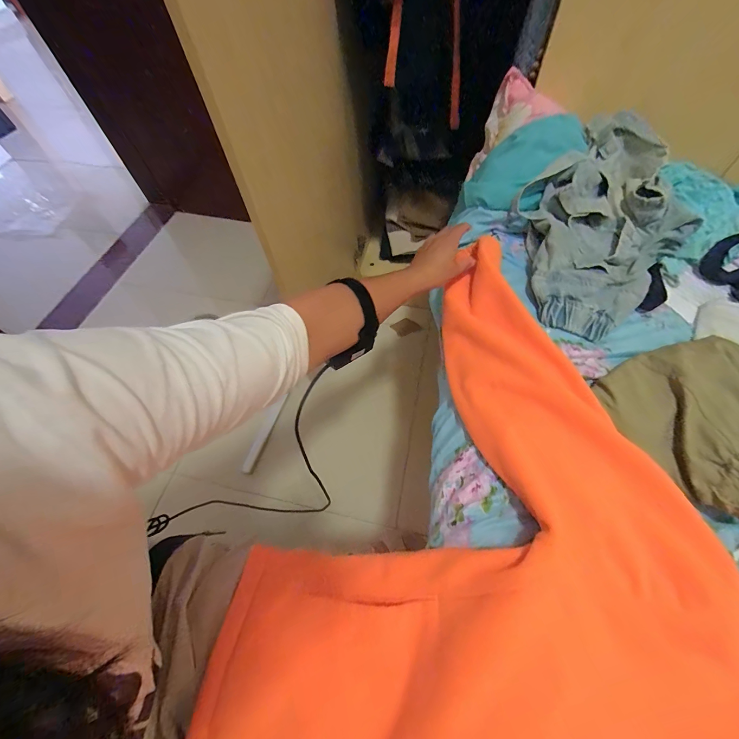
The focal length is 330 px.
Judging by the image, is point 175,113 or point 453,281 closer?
point 453,281

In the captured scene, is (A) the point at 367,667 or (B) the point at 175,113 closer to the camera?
(A) the point at 367,667

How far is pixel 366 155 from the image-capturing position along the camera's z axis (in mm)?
859

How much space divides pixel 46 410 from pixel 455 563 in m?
0.342

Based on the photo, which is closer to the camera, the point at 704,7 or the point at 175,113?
the point at 704,7

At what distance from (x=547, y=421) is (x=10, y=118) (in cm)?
289.3

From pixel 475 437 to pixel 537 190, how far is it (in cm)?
41.6

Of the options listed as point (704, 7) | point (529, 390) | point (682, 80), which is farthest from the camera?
point (682, 80)

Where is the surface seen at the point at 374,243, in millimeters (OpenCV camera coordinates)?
(19, -416, 1082)

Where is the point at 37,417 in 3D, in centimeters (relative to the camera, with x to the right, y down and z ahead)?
(-15.5, 2.2, 15.6)

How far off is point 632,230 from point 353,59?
0.601 m

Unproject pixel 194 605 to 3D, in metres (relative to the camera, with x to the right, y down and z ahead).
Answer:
(-0.181, 0.246, 0.350)

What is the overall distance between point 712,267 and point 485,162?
0.394m

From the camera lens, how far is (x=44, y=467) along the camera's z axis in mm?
155

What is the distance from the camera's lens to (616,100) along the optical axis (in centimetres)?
55.3

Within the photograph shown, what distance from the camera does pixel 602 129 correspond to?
20.84 inches

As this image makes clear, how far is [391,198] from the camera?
0.931 m

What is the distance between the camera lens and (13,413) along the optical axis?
0.152 m

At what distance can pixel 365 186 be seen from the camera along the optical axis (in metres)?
0.937

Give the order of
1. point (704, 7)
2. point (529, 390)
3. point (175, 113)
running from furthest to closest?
point (175, 113)
point (704, 7)
point (529, 390)

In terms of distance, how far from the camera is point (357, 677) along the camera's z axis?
0.304 meters

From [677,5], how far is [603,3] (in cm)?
10.5

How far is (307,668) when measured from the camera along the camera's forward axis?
1.025 ft
